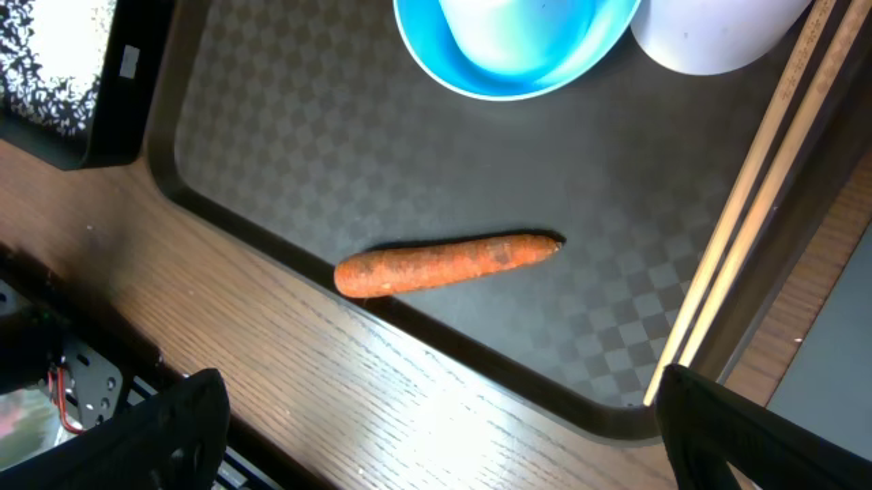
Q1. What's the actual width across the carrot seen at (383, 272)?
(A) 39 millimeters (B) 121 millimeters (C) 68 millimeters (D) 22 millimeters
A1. D

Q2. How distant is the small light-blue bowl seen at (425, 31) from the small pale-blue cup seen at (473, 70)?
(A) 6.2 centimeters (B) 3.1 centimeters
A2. B

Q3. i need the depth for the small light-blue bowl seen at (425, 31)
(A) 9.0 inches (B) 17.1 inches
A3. A

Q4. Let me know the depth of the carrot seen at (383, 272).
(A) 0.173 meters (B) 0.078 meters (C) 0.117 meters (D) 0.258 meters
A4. D

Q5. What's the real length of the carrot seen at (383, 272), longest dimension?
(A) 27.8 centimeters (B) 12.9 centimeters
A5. B

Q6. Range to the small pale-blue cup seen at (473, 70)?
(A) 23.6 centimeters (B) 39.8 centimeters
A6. A

